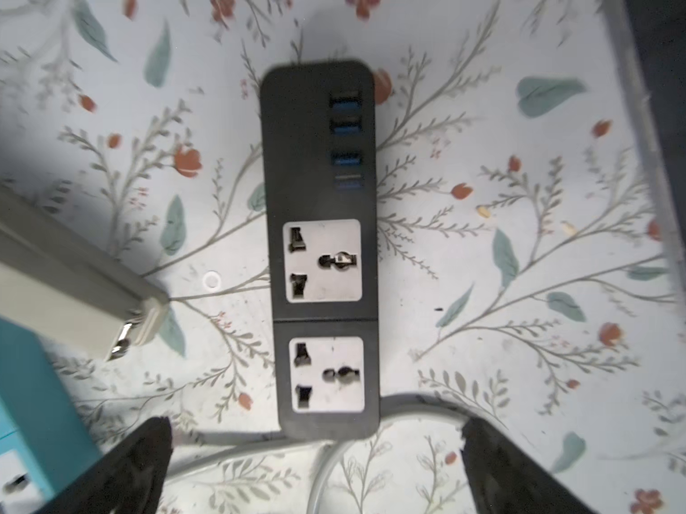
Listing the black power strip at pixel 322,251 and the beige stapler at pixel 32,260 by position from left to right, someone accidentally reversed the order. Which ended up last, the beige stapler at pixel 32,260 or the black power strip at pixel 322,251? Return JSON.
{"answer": "the beige stapler"}

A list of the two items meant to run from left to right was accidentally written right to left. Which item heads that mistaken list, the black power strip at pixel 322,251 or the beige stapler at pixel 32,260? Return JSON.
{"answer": "the black power strip"}

